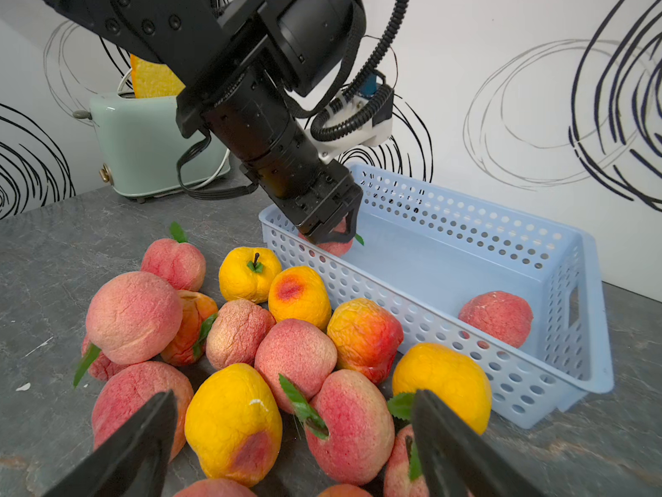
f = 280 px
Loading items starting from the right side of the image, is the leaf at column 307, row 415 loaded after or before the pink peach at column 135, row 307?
before

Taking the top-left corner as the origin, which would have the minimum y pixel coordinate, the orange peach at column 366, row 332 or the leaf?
the orange peach

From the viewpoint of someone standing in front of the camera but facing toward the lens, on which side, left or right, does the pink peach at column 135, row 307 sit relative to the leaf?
right

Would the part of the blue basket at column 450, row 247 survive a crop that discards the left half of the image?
yes

